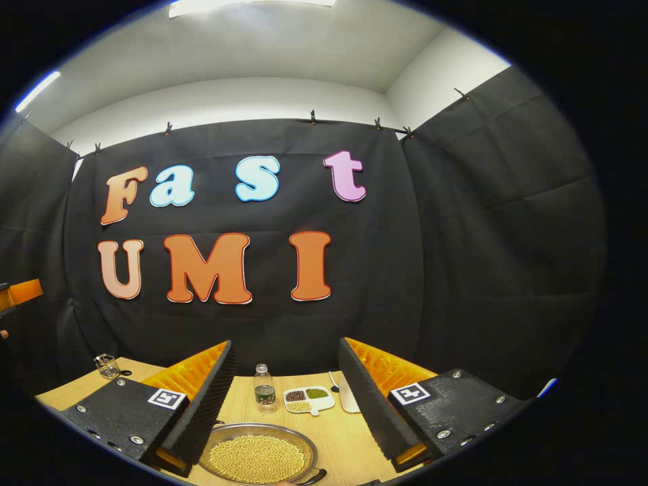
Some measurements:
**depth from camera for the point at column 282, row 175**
85.4 cm

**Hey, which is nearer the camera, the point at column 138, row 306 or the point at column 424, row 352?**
the point at column 138, row 306

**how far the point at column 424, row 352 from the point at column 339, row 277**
56.7 cm

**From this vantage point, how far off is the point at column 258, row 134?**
87.5 cm

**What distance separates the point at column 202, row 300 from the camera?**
68.7 cm

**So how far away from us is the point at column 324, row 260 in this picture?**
82.7 cm

